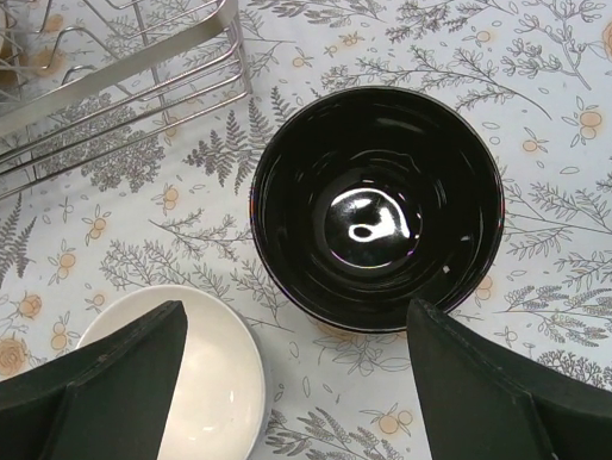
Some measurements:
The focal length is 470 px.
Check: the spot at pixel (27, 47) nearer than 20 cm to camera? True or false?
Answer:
false
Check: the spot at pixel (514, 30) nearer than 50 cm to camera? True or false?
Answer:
true
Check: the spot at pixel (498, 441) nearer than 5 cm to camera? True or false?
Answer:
false
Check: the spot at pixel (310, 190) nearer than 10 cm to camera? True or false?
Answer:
false
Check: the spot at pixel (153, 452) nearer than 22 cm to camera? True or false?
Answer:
true
